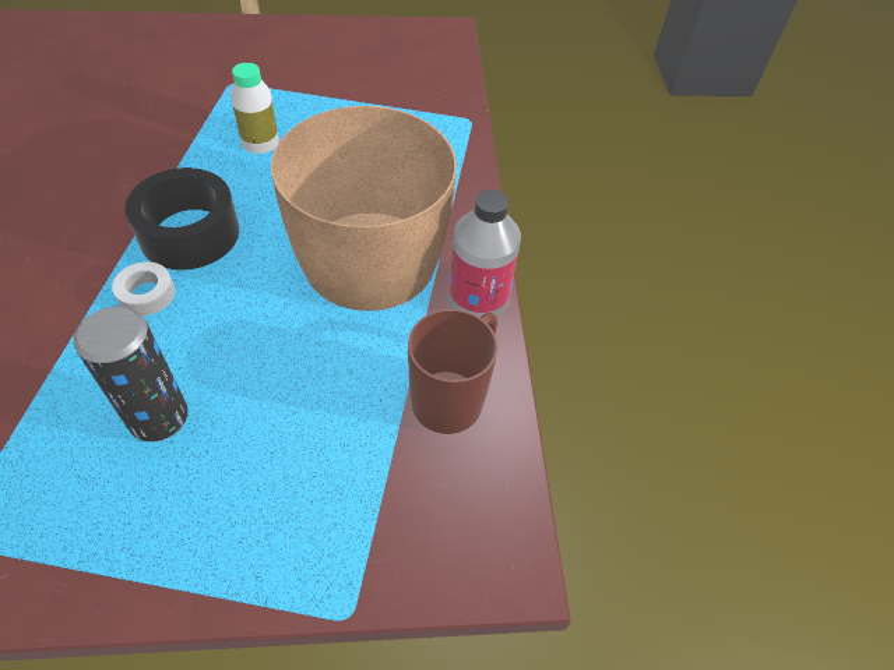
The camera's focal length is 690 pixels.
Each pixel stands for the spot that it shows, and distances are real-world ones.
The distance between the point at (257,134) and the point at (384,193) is 183 millimeters.
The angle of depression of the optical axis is 54 deg.
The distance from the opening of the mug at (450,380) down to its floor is 92 millimeters.
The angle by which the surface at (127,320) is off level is 1 deg.
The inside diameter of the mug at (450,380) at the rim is 71 millimeters.
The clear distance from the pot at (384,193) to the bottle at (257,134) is 136 millimeters.
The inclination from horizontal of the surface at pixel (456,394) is 89 deg.
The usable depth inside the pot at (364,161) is 133 millimeters.
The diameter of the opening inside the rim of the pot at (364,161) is 168 millimeters.
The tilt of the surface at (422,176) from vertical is 6 deg.
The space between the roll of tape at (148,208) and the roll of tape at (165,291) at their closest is 10 millimeters.
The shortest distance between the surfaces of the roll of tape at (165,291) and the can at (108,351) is 97 millimeters.
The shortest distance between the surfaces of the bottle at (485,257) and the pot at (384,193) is 10 millimeters.
